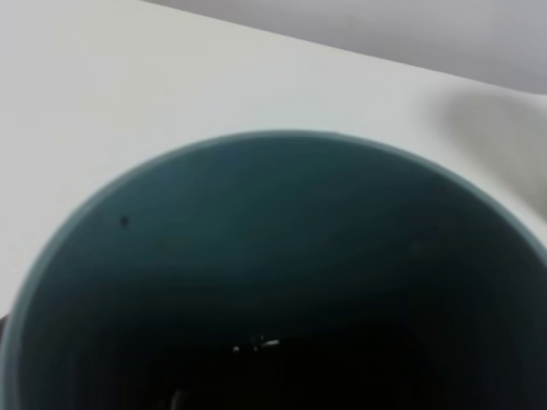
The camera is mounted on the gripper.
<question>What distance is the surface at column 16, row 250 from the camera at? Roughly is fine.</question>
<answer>0.18 m.</answer>
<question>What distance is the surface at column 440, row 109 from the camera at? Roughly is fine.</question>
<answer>0.26 m.</answer>
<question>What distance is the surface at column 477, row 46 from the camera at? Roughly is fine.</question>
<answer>0.30 m.</answer>
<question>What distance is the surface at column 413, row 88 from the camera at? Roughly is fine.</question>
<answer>0.28 m.</answer>
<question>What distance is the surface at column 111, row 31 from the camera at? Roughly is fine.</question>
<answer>0.31 m.</answer>
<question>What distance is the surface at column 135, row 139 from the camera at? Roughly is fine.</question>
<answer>0.23 m.</answer>
